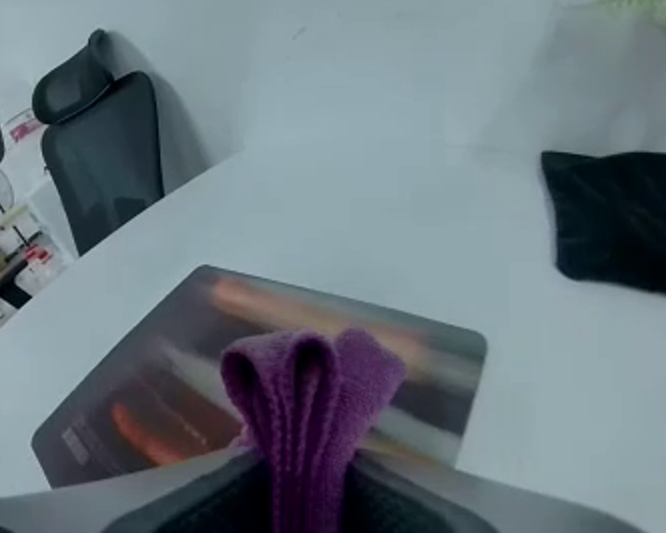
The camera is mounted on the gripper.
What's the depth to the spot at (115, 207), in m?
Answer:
About 0.718 metres.
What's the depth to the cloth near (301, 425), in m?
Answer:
About 0.090 metres.
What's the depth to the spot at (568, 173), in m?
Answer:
About 0.250 metres.
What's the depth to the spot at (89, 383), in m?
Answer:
About 0.175 metres.
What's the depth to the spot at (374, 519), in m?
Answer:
About 0.072 metres.
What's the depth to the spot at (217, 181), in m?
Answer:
About 0.470 metres.
